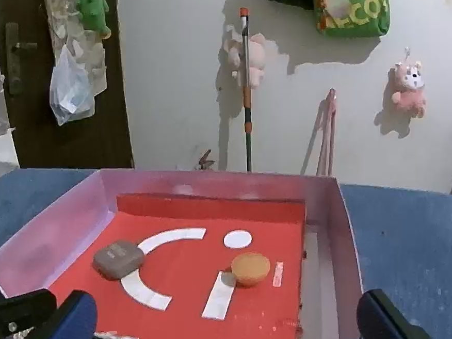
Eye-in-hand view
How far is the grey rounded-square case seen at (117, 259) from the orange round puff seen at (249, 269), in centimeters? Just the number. 13.9
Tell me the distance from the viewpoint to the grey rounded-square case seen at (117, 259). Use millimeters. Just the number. 317
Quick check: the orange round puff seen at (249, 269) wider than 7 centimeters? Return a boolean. False
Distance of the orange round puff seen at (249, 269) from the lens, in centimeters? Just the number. 29.9
